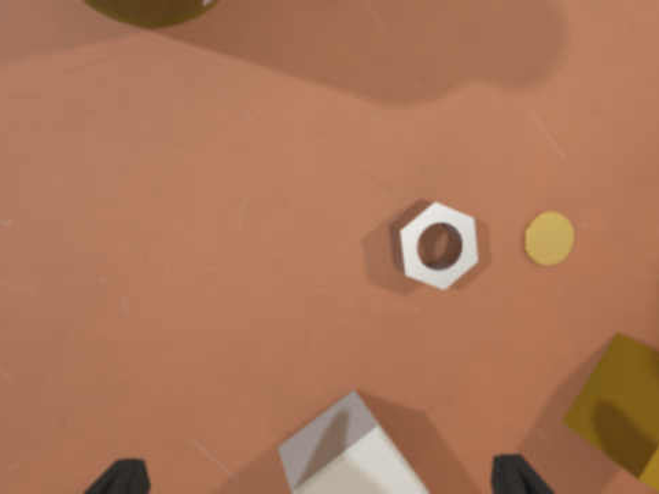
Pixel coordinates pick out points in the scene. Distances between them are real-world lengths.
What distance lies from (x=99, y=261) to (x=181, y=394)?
5.1 cm

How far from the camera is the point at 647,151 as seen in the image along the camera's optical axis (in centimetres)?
24.6

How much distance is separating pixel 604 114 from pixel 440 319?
0.095 metres

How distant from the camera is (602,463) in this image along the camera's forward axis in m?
0.265

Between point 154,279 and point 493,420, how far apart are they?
0.442 feet

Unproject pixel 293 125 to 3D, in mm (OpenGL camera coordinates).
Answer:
(-12, 39, -217)

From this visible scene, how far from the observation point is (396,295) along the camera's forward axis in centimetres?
23.4

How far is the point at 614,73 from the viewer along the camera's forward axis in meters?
0.238

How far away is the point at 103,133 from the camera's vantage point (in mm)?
205

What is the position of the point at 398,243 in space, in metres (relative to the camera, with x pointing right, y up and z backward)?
(0.023, 0.001, -0.220)

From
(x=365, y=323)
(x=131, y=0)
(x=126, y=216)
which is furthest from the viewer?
(x=365, y=323)

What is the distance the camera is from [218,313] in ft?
0.726

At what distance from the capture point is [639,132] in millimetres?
244

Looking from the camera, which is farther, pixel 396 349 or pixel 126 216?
pixel 396 349

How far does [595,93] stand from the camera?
238mm

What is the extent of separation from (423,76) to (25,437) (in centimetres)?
17.4

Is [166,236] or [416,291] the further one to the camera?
[416,291]
